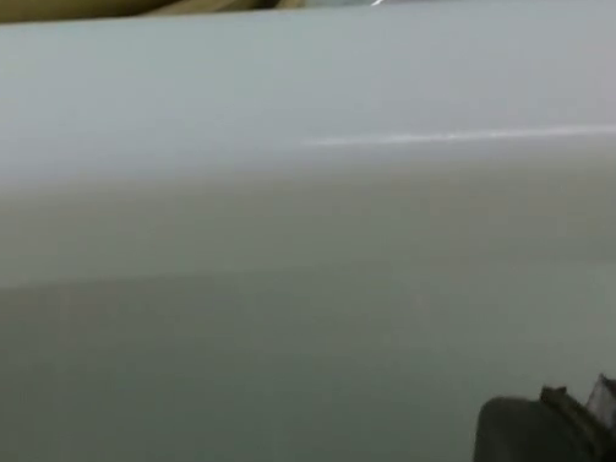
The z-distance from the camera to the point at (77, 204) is 4.6 inches.
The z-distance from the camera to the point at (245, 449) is 7.2 inches.
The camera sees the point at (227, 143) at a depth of 4.7 inches.
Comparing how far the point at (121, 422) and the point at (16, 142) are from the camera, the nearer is the point at (16, 142).
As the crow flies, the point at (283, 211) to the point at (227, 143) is 0.4 inches.
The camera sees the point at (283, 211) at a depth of 4.9 inches.
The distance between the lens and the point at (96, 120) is 4.7 inches.
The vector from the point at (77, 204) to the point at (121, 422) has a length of 2.3 inches.
